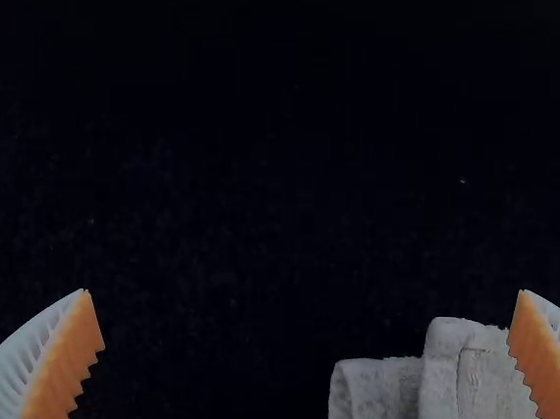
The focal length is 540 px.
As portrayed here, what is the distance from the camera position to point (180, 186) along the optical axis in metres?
0.23

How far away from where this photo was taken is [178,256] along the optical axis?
215 mm

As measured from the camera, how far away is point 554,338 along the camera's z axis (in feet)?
0.31

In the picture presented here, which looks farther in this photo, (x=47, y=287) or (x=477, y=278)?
(x=477, y=278)

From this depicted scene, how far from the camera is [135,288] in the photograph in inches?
8.09

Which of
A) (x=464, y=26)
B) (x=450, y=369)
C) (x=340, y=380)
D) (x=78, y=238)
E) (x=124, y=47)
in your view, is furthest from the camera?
(x=464, y=26)

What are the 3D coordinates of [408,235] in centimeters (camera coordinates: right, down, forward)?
(5.7, 1.2, 23.6)

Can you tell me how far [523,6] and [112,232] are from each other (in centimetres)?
33.5

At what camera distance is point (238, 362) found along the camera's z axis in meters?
0.20

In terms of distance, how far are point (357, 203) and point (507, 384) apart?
11.0 centimetres

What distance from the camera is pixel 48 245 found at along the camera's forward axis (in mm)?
208

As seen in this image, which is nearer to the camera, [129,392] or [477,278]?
[129,392]

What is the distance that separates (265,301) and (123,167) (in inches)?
3.43

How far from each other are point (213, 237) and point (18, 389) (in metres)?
0.14

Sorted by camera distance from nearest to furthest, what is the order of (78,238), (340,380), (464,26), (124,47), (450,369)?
(450,369) → (340,380) → (78,238) → (124,47) → (464,26)

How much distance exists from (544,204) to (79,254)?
0.755ft

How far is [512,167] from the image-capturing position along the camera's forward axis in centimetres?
26.7

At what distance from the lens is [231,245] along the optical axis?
221mm

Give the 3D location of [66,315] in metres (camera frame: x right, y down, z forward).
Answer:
(-0.044, 0.021, 0.101)

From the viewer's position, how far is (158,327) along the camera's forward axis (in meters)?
0.20

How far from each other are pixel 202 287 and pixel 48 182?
0.284ft

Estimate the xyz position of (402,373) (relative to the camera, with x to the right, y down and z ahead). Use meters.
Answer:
(0.042, 0.057, 0.179)

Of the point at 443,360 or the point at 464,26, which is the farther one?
the point at 464,26
